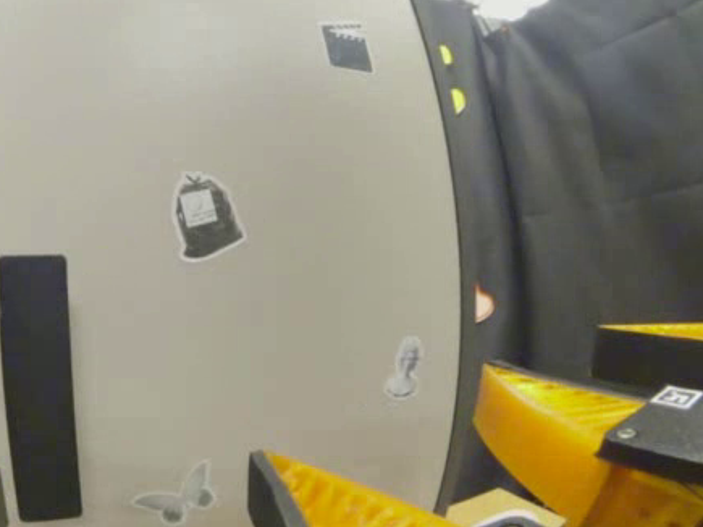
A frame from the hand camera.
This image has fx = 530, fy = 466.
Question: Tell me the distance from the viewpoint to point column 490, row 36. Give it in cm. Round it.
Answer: Around 133 cm.

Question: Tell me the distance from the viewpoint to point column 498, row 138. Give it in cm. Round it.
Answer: Around 126 cm.

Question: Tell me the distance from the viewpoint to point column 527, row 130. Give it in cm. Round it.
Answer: Around 123 cm.

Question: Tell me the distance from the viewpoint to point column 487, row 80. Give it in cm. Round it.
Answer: Around 130 cm.

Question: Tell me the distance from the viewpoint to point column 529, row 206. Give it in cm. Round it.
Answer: Around 116 cm.

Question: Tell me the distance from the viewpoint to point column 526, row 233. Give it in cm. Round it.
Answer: Around 114 cm.

